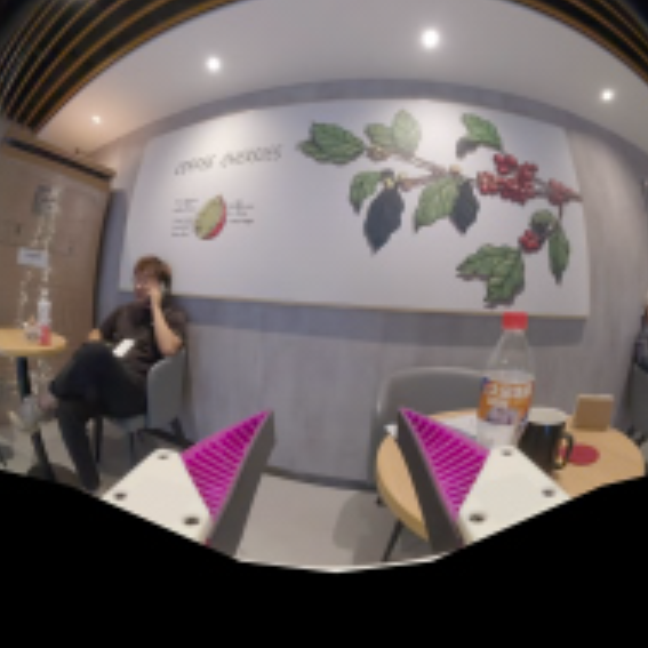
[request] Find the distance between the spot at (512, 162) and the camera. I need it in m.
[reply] ~1.23 m
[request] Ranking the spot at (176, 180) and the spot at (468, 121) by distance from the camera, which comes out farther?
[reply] the spot at (176, 180)
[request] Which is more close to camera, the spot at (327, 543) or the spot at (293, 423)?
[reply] the spot at (327, 543)
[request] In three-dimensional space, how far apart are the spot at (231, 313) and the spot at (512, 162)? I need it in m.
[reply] ~1.81 m
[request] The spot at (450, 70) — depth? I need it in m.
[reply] ~1.18 m
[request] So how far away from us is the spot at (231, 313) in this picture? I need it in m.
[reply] ~1.64 m
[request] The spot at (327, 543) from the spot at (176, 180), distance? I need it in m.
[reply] ~2.23 m
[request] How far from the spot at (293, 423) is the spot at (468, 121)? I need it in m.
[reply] ~1.98 m
